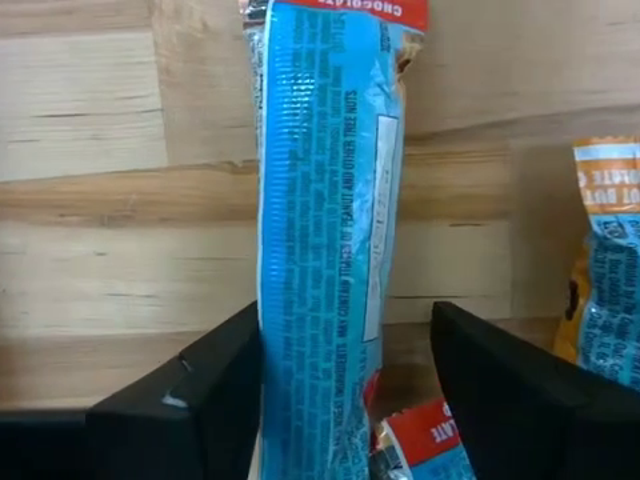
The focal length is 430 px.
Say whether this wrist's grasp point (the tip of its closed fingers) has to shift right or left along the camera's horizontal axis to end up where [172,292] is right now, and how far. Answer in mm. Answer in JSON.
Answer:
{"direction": "left", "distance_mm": 47}

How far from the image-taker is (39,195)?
11.0 cm

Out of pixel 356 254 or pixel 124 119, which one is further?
pixel 124 119

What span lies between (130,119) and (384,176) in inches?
2.58

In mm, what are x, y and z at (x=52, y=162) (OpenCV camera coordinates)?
(-68, -20, 109)

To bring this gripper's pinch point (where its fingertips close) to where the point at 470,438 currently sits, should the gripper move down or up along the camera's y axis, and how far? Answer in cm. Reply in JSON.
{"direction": "down", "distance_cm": 1.9}

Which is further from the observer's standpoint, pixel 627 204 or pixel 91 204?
pixel 91 204

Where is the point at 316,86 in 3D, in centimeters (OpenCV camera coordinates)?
(-0.1, -2.8, 8.0)

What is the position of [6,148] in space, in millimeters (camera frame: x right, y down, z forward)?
(-81, -23, 109)

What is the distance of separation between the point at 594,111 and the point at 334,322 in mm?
75

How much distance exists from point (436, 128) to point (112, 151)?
79mm

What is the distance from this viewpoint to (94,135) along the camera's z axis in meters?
0.107

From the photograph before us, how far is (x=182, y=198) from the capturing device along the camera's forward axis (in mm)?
108

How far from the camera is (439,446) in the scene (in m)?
0.094

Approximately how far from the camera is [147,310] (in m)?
0.114

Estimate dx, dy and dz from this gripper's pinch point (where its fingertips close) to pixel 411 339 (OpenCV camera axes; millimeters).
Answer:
(15, 5, 0)

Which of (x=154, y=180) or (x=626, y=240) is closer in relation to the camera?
(x=626, y=240)

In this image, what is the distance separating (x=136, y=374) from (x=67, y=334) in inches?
0.87

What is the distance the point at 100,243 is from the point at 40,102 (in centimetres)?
3.8

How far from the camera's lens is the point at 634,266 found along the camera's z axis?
0.085 m

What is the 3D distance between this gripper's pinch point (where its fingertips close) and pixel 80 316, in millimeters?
74

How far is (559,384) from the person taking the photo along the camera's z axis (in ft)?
0.211

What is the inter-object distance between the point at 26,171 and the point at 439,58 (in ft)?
0.348

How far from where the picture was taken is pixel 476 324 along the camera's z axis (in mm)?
90

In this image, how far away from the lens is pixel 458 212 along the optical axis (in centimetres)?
10.4
